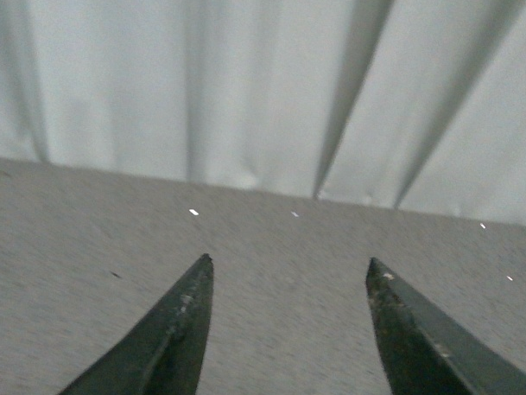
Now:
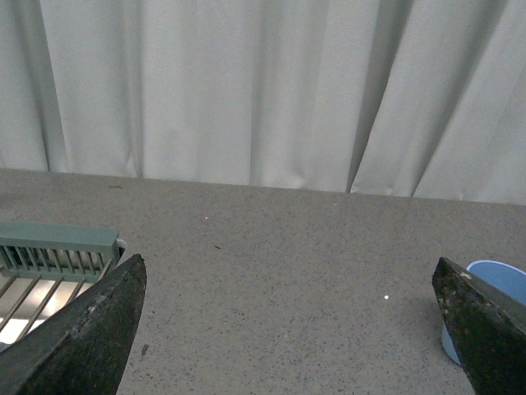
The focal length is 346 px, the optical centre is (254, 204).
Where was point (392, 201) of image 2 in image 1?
[370, 214]
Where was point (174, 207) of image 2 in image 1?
[73, 209]
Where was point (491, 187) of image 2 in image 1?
[496, 203]
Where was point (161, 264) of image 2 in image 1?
[23, 300]
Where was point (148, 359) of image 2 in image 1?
out of view
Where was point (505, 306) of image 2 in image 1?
on the gripper
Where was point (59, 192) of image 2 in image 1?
out of view
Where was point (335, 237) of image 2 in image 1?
[286, 265]
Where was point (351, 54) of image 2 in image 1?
[326, 8]
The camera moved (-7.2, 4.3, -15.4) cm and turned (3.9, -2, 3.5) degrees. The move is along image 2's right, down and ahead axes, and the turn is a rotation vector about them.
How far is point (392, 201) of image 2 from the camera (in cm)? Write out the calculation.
Same point in image 1: (370, 214)
Lens distortion: small
Without the rotation = (370, 214) rotated by (-3.9, 2, -3.5) degrees = (385, 230)
Shift in y = 230 - 201 = 29 px
Pixels from centre = 230 - 204 = 26 px
Depth = (focal length * move down - pixels from centre * move ahead) / shift = (346 * 4.3 - 26 * (-15.4)) / 29 = (1487.8 - (-400.4)) / 29 = 1888.2 / 29 = 65.1 cm
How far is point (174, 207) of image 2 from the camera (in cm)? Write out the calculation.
Same point in image 1: (73, 209)
Lens distortion: small
Without the rotation = (73, 209) rotated by (-3.9, 2, -3.5) degrees = (89, 243)
Shift in x = 89 - 174 = -85 px
Pixels from centre = 89 - 254 = -165 px
Depth = (focal length * move right - pixels from centre * move ahead) / shift = (346 * (-7.2) - (-165) * (-15.4)) / (-85) = (-2491.2 - 2541) / (-85) = -5032.2 / (-85) = 59.2 cm
